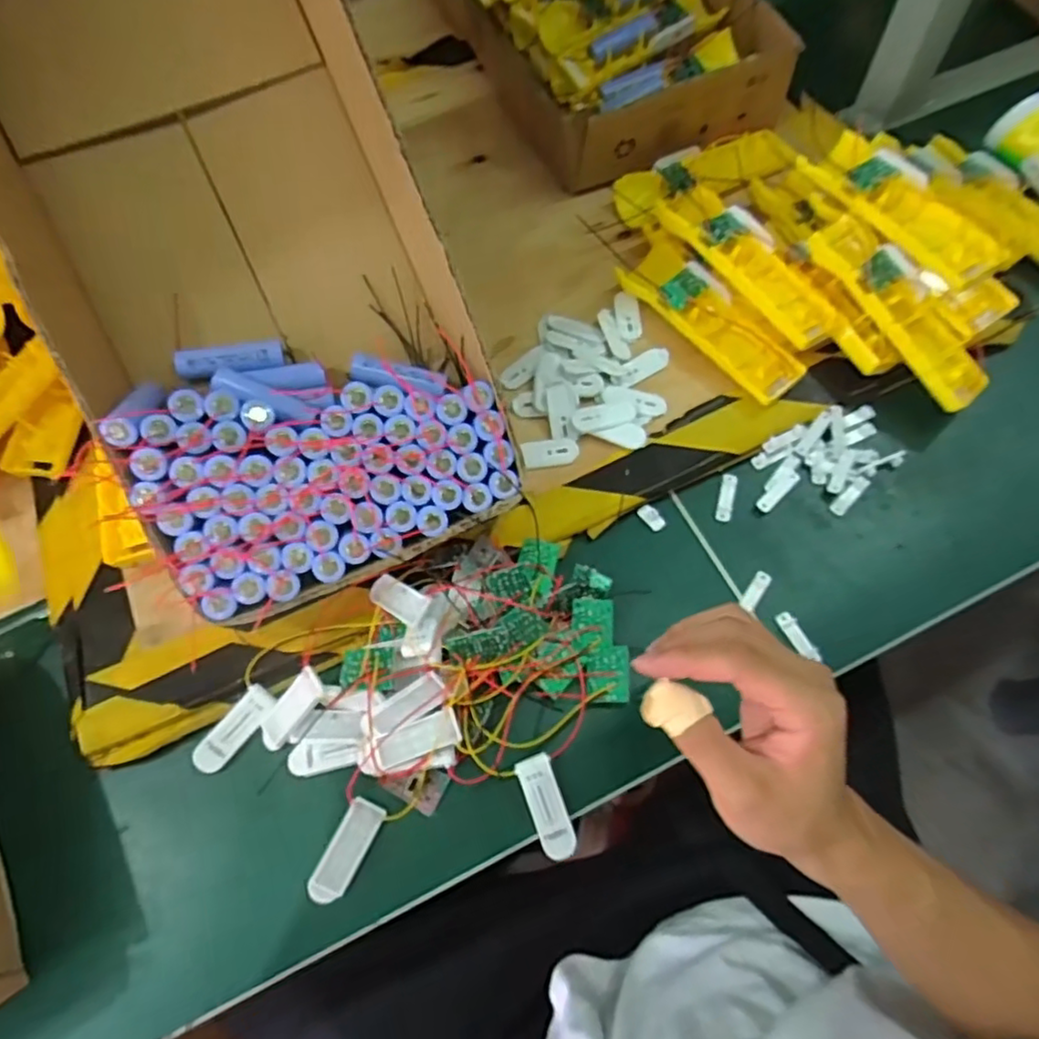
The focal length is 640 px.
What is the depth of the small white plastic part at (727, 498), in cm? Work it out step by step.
Edge pixels: (731, 473), (721, 523)
True size ~ 3.6 cm
Size in pixels = sqrt((731 - 721)**2 + (523 - 473)**2) = 51 px
Distance from the camera = focal length * true size / size in pixels = 640 * 3.6 / 51 = 45.2 cm
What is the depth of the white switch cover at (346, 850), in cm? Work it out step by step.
Edge pixels: (374, 803), (317, 904)
True size ~ 6.8 cm
Size in pixels = sqrt((374 - 317)**2 + (904 - 803)**2) = 116 px
Distance from the camera = focal length * true size / size in pixels = 640 * 6.8 / 116 = 37.5 cm
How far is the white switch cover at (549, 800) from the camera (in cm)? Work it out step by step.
Edge pixels: (530, 757), (565, 860)
True size ~ 6.5 cm
Size in pixels = sqrt((565 - 530)**2 + (860 - 757)**2) = 109 px
Distance from the camera = focal length * true size / size in pixels = 640 * 6.5 / 109 = 38.2 cm
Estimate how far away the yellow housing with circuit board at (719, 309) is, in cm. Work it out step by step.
Edge pixels: (641, 259), (792, 386)
True size ~ 15.3 cm
Size in pixels = sqrt((792 - 641)**2 + (386 - 259)**2) = 197 px
Distance from the camera = focal length * true size / size in pixels = 640 * 15.3 / 197 = 49.7 cm
